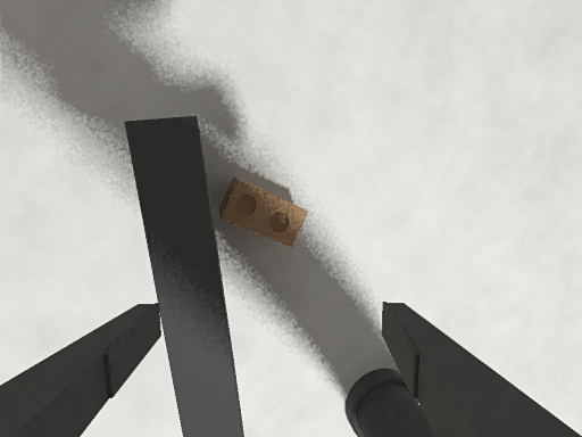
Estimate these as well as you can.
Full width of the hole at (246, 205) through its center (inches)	0.7
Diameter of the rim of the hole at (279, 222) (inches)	0.7
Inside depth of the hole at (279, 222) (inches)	0.3
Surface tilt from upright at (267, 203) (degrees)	90
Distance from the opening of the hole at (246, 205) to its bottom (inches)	0.3
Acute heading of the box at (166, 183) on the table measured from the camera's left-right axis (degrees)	84
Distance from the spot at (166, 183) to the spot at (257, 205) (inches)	4.1
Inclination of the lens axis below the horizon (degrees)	74
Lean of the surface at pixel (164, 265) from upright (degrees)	90
